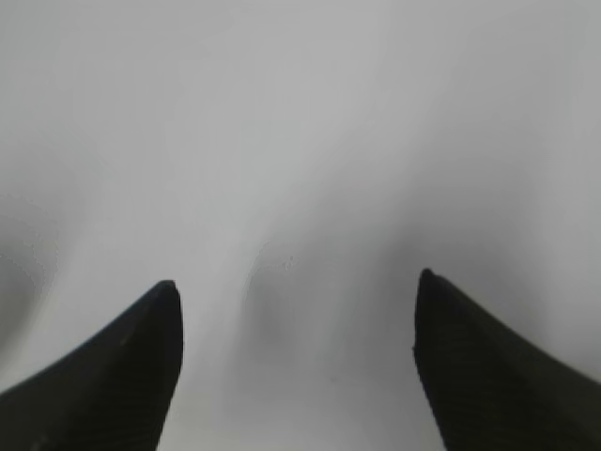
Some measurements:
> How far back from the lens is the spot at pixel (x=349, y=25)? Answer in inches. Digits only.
10.1
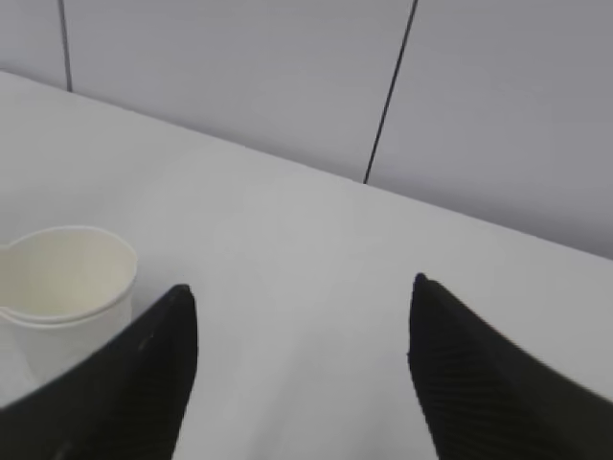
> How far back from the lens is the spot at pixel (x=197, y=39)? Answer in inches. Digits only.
21.6
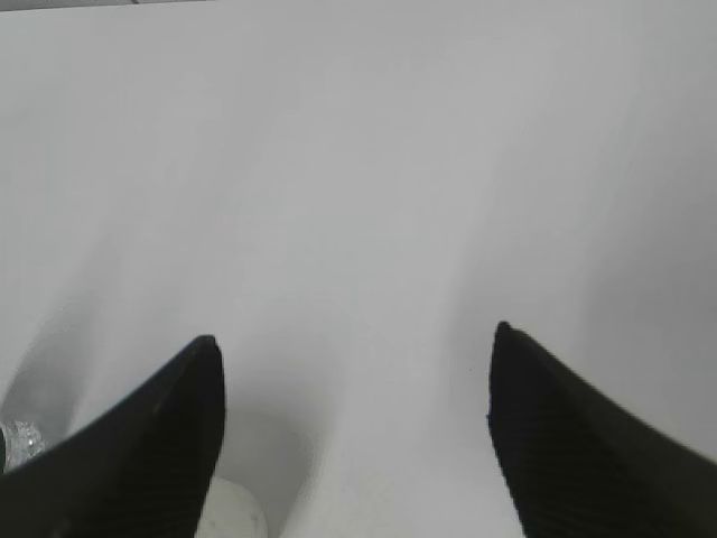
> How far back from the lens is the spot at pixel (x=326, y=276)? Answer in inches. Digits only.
12.4
